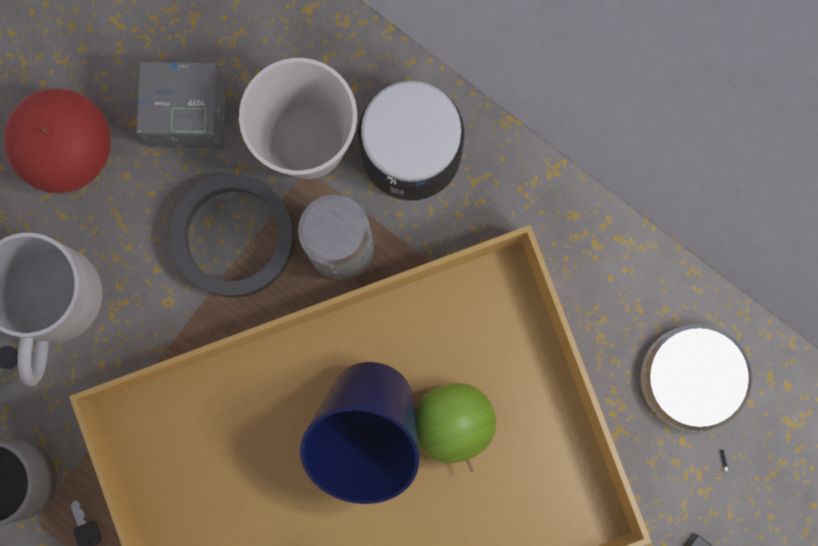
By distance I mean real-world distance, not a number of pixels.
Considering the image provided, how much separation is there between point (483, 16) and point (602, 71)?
0.524 ft

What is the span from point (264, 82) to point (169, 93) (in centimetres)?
8.4

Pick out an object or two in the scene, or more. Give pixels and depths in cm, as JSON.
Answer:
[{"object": "jar", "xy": [411, 140], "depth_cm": 126.5}]

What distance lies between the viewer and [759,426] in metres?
1.349

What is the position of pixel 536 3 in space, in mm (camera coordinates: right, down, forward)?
(155, -328, 2024)

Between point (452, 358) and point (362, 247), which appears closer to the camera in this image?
point (362, 247)

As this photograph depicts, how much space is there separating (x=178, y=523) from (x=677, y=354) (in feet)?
1.389

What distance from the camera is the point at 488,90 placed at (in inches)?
79.33

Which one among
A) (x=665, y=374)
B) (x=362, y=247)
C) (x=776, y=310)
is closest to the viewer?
(x=362, y=247)

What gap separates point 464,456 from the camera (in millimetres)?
1295

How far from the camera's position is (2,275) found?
4.370 ft

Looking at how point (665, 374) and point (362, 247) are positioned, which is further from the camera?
point (665, 374)

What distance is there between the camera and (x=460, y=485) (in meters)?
1.343

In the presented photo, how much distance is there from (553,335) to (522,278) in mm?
53

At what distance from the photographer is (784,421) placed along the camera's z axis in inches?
53.12

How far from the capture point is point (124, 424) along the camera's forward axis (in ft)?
4.423

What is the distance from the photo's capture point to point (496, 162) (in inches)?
53.90

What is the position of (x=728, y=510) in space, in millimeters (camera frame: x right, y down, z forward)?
(259, 192, 1343)
